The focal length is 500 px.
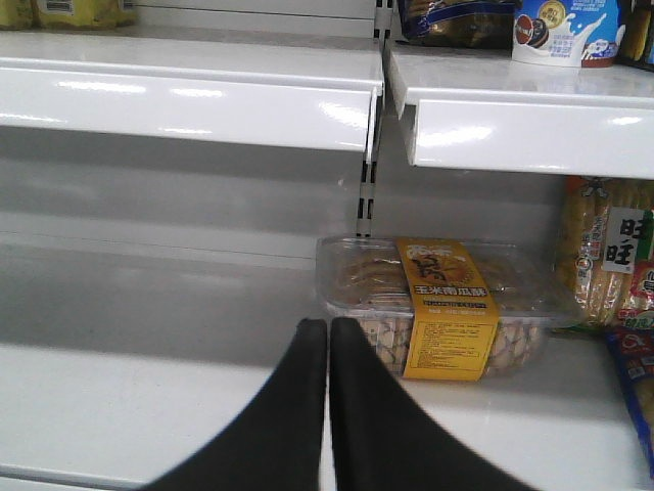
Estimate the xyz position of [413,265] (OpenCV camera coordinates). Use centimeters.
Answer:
(8.7, 3.6, 50.4)

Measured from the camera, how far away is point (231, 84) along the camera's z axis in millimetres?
242

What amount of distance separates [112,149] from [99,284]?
0.17 meters

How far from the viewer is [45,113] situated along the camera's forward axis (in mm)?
250

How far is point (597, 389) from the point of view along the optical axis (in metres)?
0.49

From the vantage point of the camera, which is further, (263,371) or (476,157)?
(263,371)

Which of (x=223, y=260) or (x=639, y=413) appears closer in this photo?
(x=639, y=413)

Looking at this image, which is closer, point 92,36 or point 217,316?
point 92,36

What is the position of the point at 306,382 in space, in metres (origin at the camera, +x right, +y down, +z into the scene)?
(-0.003, 0.026, 0.086)

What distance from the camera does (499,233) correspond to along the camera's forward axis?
0.63m

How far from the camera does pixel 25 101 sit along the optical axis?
0.25m

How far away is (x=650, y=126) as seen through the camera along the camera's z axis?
0.21 meters

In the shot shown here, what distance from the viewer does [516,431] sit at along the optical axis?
17.11 inches

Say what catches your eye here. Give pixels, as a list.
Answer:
- clear snack tray [439, 308]

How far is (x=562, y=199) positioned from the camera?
598mm

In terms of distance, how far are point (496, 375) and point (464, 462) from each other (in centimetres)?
46.3

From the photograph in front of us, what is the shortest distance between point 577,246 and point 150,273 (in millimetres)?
517

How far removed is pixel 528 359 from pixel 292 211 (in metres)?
0.33
